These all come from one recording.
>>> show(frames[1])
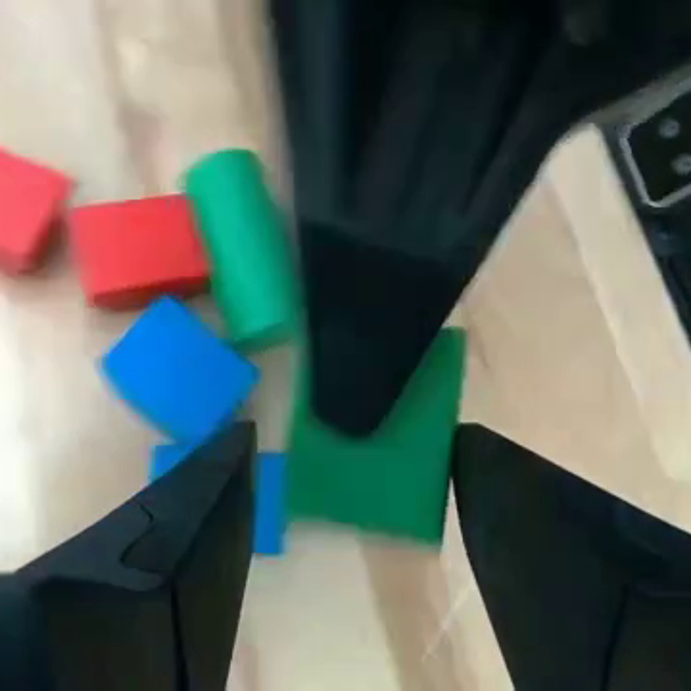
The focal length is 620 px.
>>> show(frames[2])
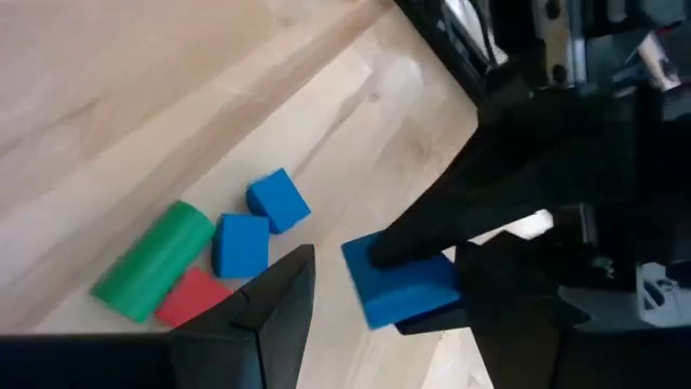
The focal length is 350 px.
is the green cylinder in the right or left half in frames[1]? Left
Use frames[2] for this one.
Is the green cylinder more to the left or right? Left
